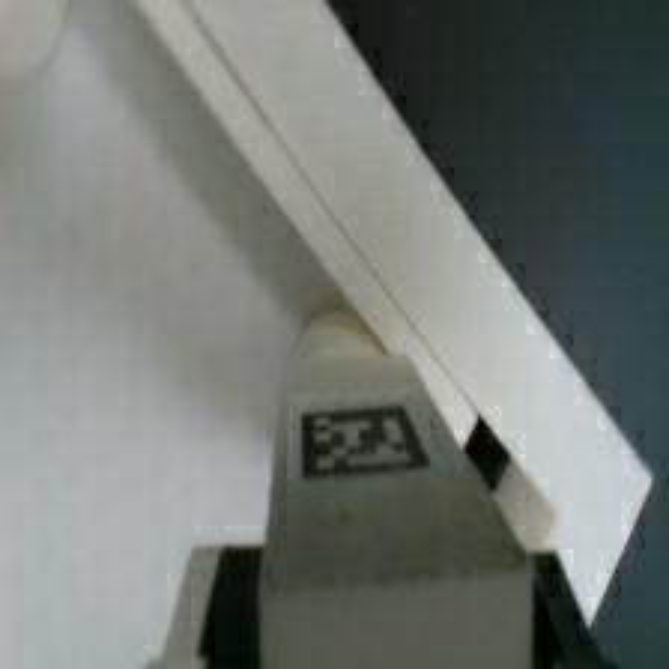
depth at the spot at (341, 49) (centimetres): 11.2
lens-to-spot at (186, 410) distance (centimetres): 14.5
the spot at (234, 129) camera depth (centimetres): 11.2
